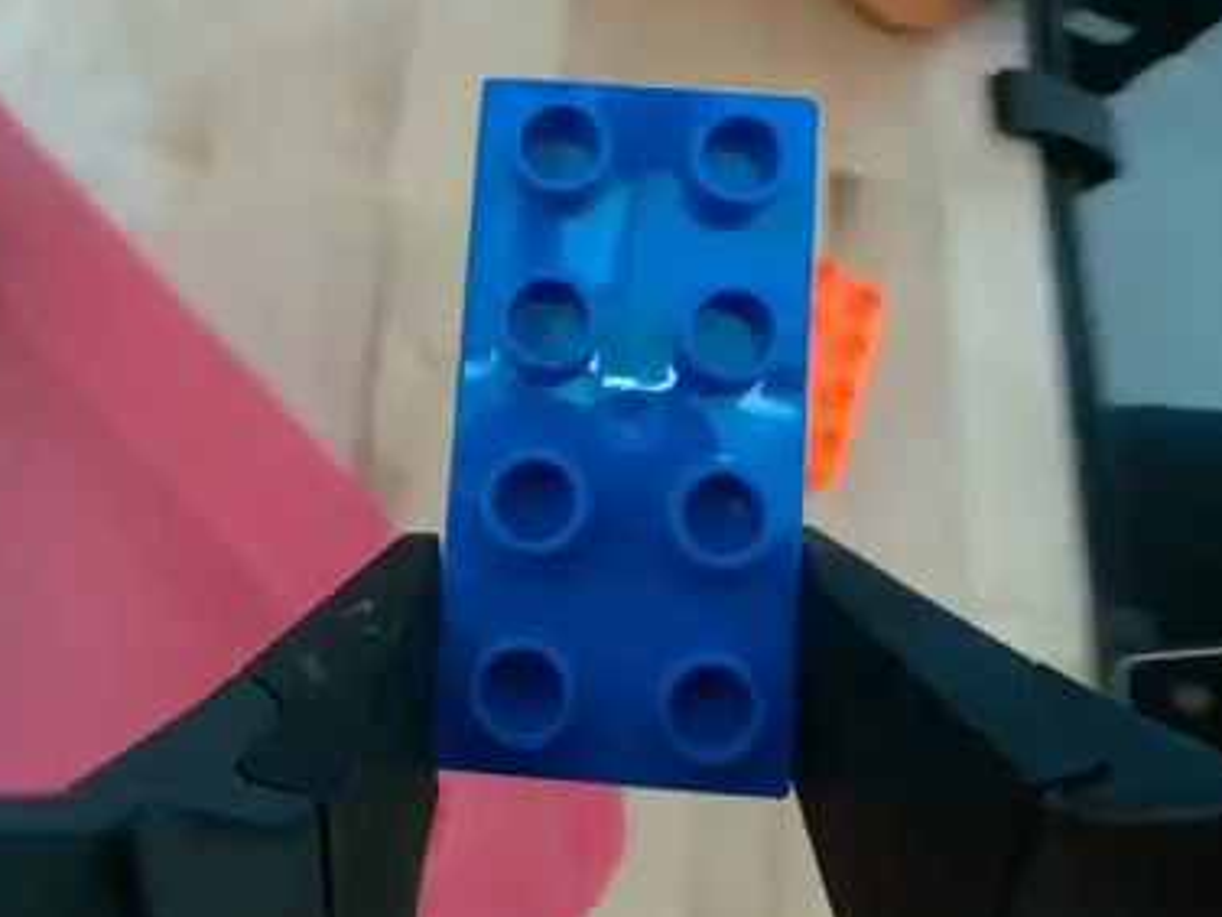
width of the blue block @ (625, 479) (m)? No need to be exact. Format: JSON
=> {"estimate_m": 0.03}
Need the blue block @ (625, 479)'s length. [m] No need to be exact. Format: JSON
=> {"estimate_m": 0.06}
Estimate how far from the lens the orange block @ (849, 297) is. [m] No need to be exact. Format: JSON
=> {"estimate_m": 0.30}
